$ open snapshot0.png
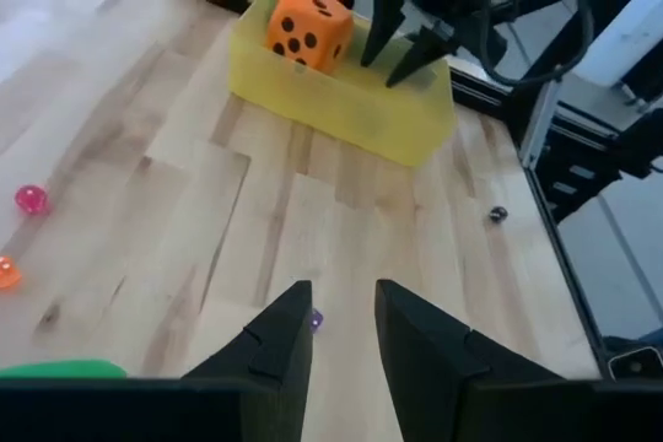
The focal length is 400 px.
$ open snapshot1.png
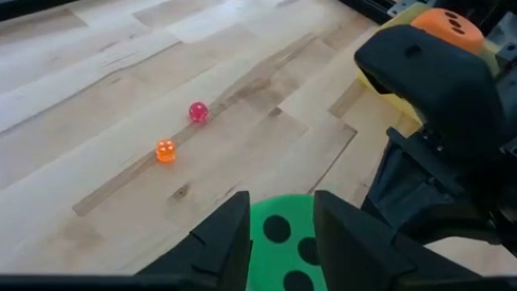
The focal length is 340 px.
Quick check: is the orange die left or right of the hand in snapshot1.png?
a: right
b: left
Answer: b
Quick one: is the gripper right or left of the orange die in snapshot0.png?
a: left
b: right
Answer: b
